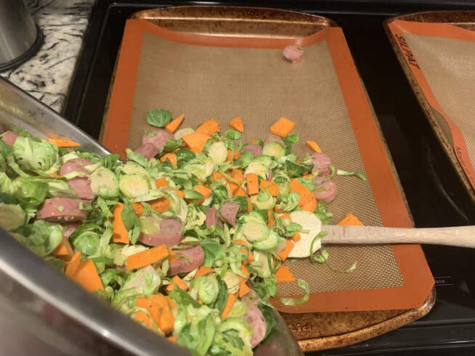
the pink sausage slice located at [62, 210] span: 35 mm
the diced carrot piece located at [147, 257] measured length: 31 mm
